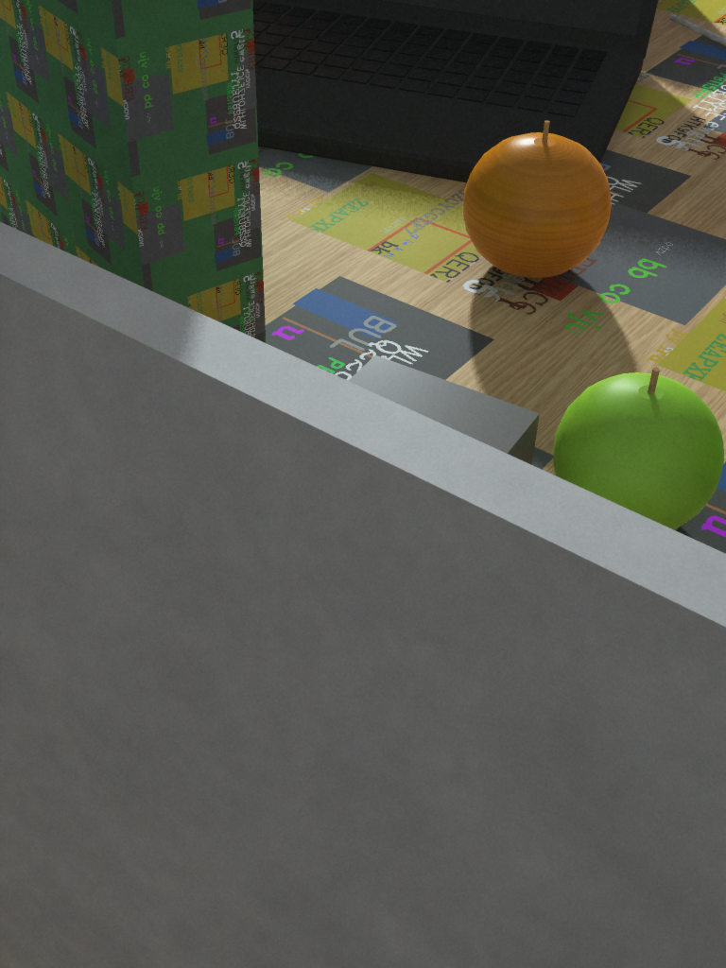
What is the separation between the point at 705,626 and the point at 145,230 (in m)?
0.285

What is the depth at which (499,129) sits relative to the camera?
2.297ft

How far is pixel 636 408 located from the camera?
1.378 ft

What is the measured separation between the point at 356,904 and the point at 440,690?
134 millimetres

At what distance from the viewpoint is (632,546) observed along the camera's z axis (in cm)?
25.5

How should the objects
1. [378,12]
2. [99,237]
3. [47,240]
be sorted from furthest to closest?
[378,12], [47,240], [99,237]

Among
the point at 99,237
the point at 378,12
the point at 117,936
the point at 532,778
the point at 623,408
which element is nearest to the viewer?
the point at 532,778

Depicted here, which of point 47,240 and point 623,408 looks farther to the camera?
point 47,240

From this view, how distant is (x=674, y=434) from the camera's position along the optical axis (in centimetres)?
41.5

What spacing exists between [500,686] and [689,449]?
159mm

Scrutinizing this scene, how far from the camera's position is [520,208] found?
1.806ft

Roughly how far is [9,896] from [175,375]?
47.8cm

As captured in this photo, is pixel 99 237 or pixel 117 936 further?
pixel 117 936

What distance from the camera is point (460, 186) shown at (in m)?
0.669

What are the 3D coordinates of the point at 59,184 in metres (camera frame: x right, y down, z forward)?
(-0.127, -0.125, 0.494)

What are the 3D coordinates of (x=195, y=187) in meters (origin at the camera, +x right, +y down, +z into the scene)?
(-0.064, -0.113, 0.450)

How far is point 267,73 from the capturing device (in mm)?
756

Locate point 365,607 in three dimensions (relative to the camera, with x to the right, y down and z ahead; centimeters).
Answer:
(0.1, 3.2, 31.1)

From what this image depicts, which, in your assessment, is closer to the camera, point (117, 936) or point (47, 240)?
point (47, 240)

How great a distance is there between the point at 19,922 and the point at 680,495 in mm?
488

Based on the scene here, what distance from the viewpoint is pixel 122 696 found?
1.429ft

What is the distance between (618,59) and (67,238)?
17.43 inches

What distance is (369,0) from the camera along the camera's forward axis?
2.761 feet
